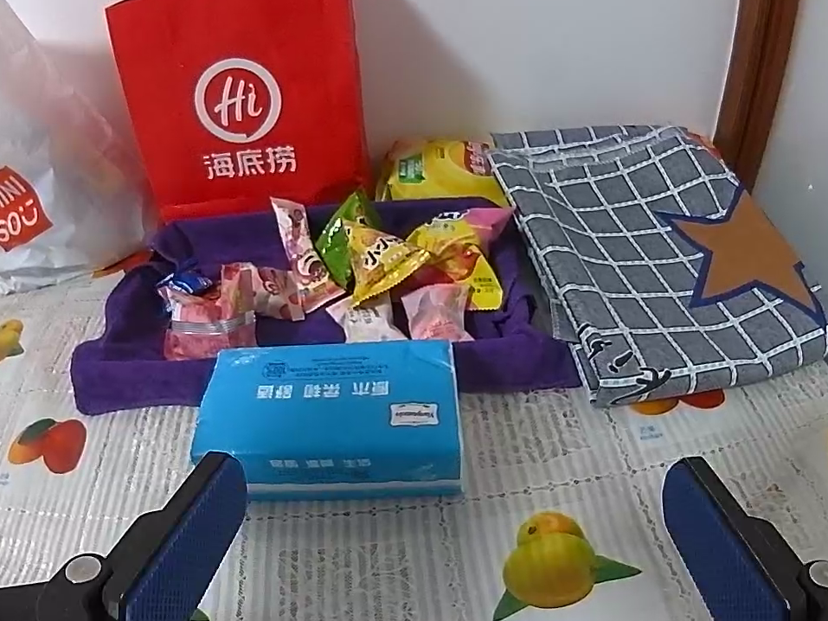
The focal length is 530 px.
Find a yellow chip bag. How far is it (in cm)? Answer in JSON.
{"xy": [380, 259], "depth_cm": 40.0}
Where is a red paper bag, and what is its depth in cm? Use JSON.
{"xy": [235, 63], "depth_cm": 40.1}
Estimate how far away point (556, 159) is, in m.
0.536
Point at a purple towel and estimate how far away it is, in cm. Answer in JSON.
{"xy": [120, 368], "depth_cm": 33.5}
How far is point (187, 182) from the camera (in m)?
0.475
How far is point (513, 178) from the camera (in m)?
0.481
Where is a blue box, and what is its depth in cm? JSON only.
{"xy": [331, 419], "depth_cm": 28.2}
